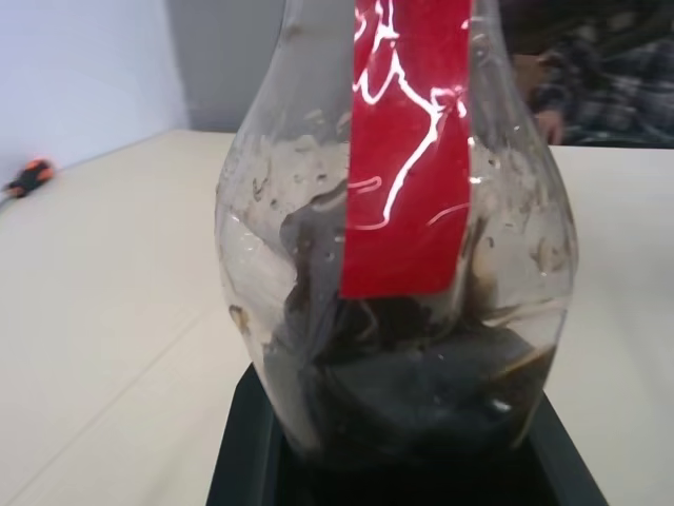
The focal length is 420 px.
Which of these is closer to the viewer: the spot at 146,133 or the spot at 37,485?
spot at 37,485
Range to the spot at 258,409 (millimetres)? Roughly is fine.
67
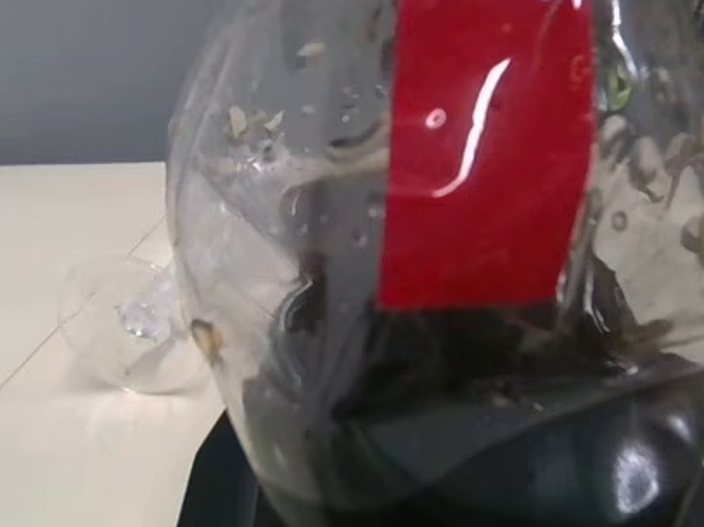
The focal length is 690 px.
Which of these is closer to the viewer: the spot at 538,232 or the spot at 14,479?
spot at 538,232
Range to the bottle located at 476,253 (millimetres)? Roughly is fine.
95
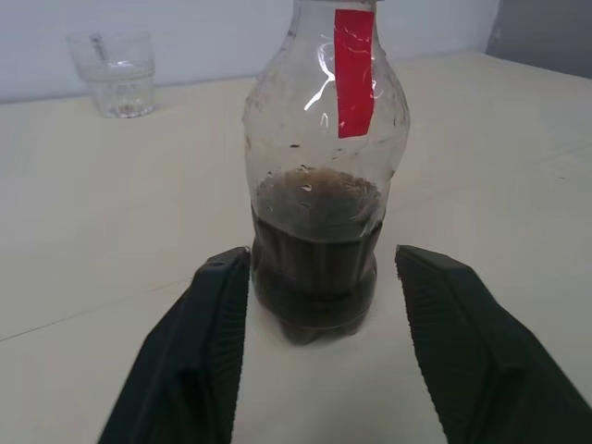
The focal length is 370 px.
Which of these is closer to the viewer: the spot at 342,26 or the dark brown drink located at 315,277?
spot at 342,26
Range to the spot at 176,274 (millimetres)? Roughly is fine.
209
